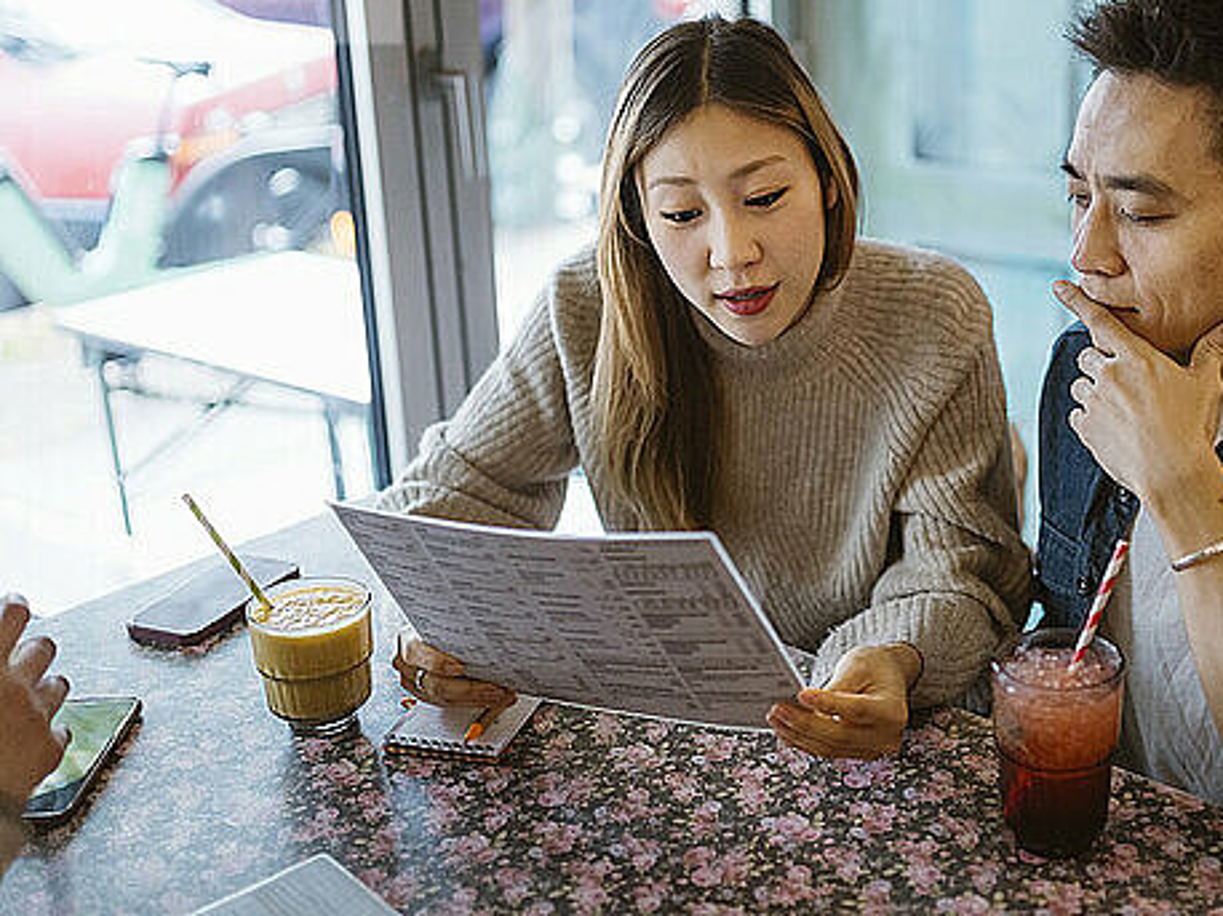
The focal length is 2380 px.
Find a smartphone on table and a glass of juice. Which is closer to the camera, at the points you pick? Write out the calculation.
Smartphone on table: at (204, 602), depth ~ 187.8 cm
Glass of juice: at (1056, 738), depth ~ 150.0 cm
Compare the depths: 150.0 < 187.8
Closer: glass of juice
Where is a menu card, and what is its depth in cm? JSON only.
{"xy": [583, 612], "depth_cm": 156.4}
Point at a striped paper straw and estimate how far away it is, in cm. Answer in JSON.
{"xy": [1098, 604], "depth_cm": 153.8}
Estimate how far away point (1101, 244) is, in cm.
168.5
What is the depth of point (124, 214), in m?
2.389
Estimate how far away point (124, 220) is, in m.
2.389
